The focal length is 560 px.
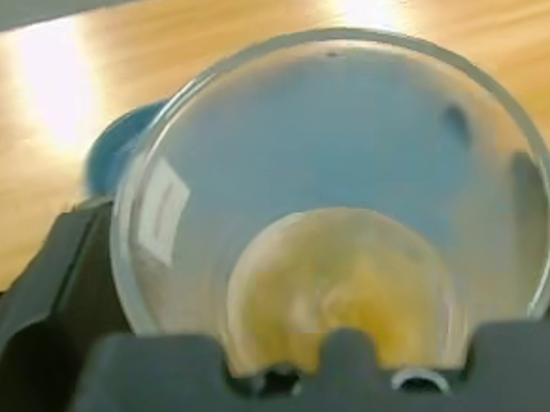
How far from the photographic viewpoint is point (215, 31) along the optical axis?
0.313 metres

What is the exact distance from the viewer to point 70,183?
0.885 ft

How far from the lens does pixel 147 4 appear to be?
32.7cm

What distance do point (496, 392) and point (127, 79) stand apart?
280mm

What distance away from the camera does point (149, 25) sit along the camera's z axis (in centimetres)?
31.8

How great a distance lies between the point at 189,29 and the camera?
12.41 inches

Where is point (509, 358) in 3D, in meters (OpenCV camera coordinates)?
(0.023, 0.015, 0.052)

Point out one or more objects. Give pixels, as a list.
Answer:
- coffee [345,294]

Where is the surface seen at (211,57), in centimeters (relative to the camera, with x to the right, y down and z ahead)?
(-3.3, -7.9, 30.4)

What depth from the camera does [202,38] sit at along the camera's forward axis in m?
0.311

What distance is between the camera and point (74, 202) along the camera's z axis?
26.4cm

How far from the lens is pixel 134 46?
1.019 feet
